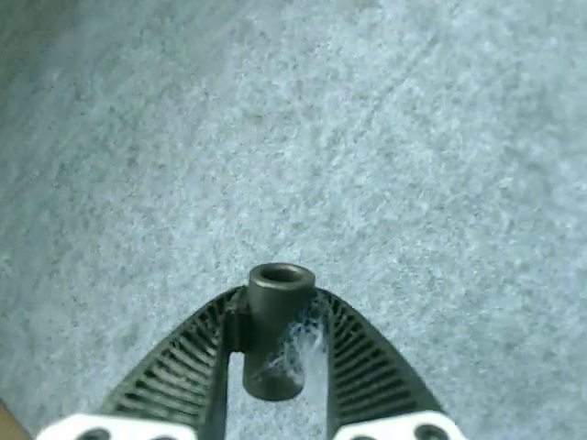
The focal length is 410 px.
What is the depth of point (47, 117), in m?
0.251
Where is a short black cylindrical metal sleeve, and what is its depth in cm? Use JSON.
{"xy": [280, 291], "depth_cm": 10.5}
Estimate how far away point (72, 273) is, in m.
0.225
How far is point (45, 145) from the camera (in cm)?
24.8
